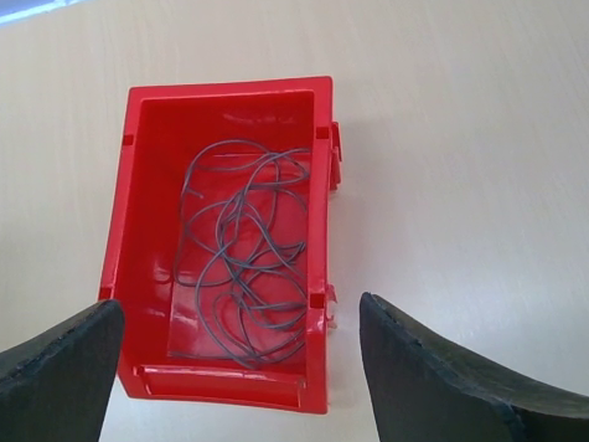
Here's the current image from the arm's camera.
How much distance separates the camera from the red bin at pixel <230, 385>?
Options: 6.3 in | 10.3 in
10.3 in
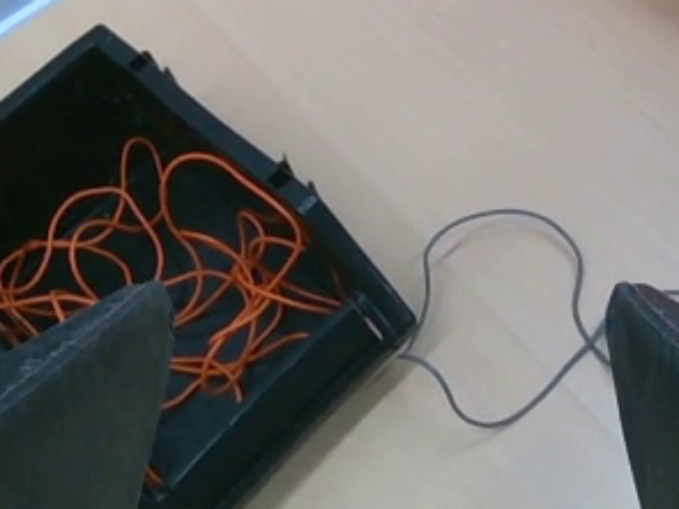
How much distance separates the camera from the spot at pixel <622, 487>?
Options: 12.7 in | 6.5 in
12.7 in
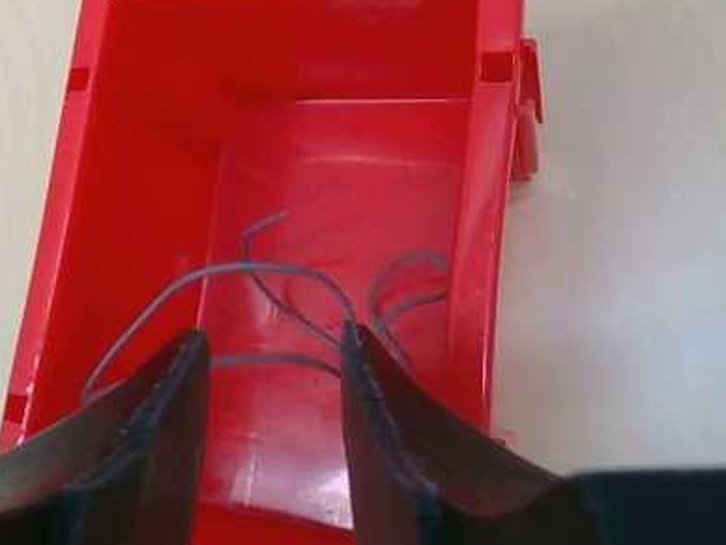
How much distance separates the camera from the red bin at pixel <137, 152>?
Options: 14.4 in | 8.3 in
8.3 in
